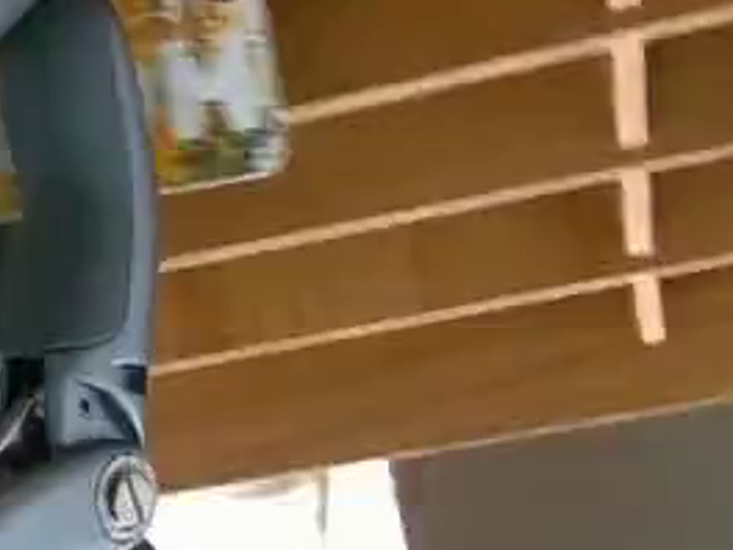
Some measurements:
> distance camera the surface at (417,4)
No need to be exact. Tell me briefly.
The z-distance from the camera to the surface at (417,4) is 16 cm.
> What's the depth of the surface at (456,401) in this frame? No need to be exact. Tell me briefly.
The range from the camera to the surface at (456,401) is 23 cm.
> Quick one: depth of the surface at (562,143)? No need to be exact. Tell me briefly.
In this image, the depth of the surface at (562,143) is roughly 18 cm.
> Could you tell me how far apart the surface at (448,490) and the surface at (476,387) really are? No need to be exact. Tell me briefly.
The distance separating the surface at (448,490) and the surface at (476,387) is roughly 10 cm.
